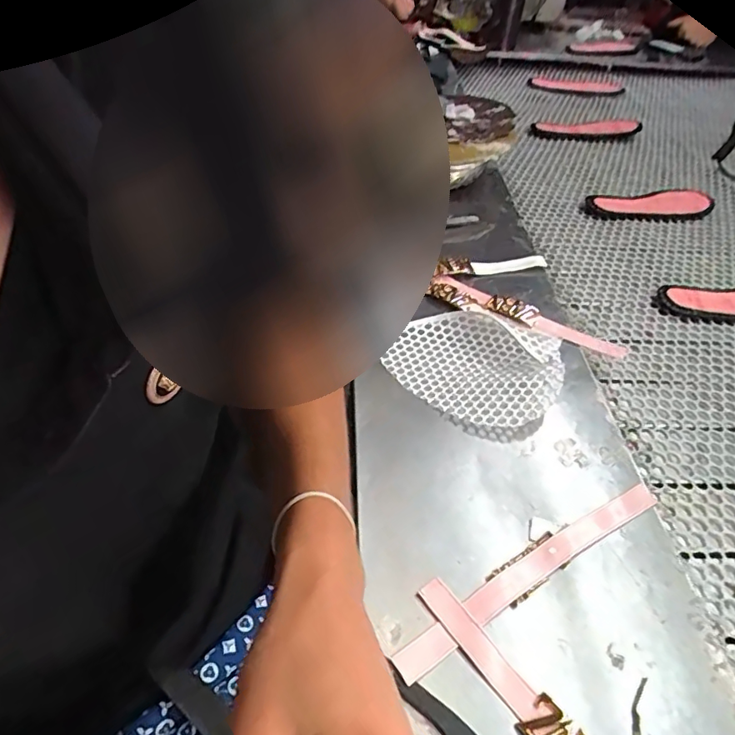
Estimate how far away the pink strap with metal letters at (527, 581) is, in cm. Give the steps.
Opposite edges: (399, 670), (644, 486)
Actual size: about 23.2 cm
Size in the image = sqrt((644 - 399)^2 + (670 - 486)^2) = 306 px
Focal length: about 520 px
Depth = focal length * actual size / size in the image = 520 * 23.2 / 306 = 39.4 cm
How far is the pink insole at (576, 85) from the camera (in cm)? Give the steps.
Opposite edges: (527, 83), (624, 89)
Actual size: about 23.3 cm
Size in the image = sqrt((624 - 527)^2 + (89 - 83)^2) = 97 px
Depth = focal length * actual size / size in the image = 520 * 23.3 / 97 = 124.9 cm
